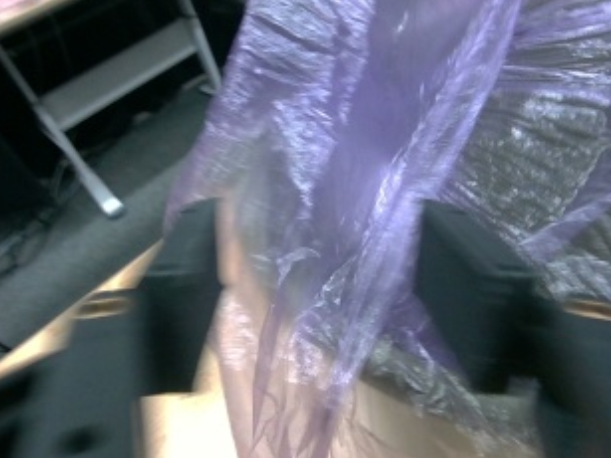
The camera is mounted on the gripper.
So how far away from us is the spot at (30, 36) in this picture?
160 cm
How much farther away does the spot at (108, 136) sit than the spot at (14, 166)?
59 cm
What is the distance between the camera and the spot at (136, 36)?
187 cm
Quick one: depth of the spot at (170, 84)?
215 cm
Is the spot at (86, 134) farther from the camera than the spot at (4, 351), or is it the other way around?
The spot at (86, 134)
